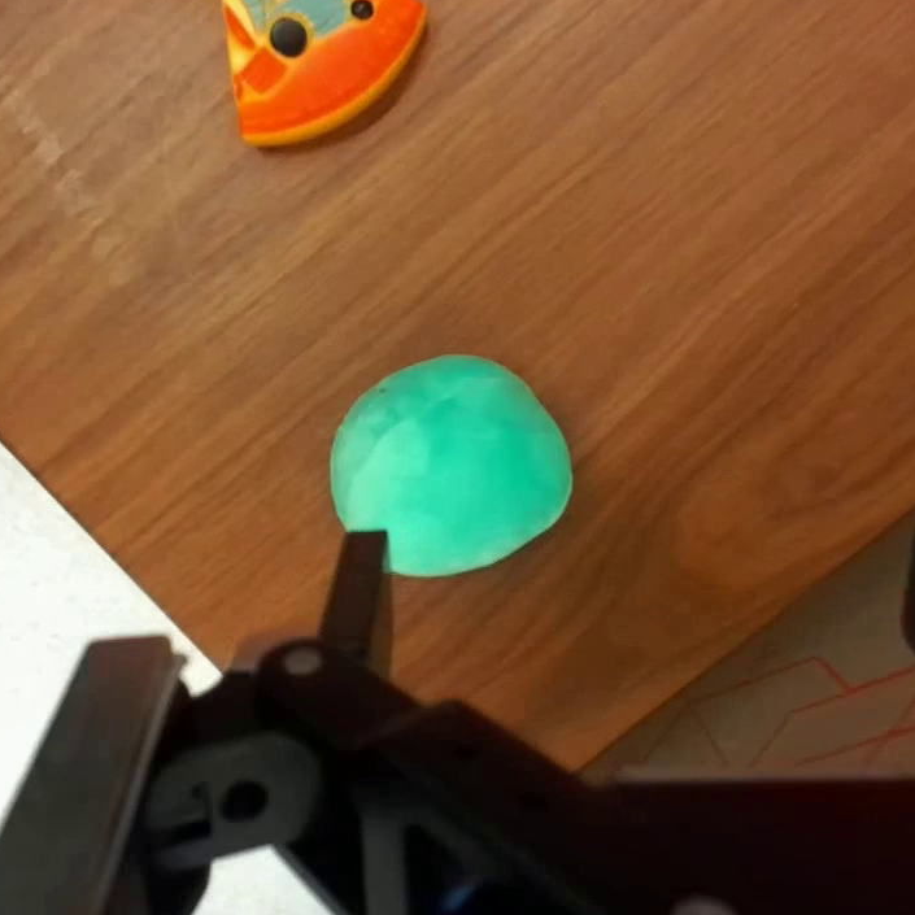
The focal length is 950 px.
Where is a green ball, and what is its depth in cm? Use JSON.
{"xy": [451, 451], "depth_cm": 25.2}
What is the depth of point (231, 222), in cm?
29.6
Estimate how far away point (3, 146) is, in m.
0.29
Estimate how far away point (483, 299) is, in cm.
30.1
